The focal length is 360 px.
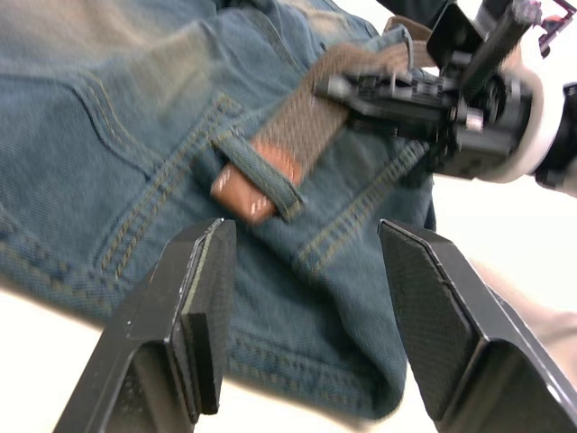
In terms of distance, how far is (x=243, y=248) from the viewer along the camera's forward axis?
0.156m

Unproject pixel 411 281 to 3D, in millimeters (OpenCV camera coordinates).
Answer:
(29, 15, 82)

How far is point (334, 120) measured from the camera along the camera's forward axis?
18.6 centimetres

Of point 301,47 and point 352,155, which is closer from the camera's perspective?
point 352,155

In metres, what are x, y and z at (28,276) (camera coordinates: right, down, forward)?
(-0.079, 0.019, 0.108)

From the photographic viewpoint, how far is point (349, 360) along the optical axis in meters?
0.142

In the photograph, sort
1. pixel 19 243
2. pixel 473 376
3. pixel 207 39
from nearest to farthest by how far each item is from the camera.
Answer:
pixel 473 376 → pixel 19 243 → pixel 207 39

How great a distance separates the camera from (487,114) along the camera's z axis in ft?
0.584

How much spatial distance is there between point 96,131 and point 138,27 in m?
0.114

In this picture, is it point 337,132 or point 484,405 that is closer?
point 484,405

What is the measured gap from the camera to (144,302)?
6.2cm

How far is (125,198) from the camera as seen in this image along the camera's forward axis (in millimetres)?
140

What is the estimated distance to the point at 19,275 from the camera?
10.7 centimetres

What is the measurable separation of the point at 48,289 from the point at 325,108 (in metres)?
0.145

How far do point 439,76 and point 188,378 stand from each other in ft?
0.623

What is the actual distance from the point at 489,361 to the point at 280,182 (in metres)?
0.115

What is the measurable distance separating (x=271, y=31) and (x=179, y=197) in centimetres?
19.6

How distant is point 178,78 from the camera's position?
0.204m

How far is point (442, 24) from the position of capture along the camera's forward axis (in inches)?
8.63

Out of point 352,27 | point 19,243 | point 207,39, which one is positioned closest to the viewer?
point 19,243

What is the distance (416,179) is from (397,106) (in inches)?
2.07

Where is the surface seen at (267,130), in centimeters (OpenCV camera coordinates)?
(-0.9, -4.2, 17.7)

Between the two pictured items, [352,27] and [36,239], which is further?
[352,27]
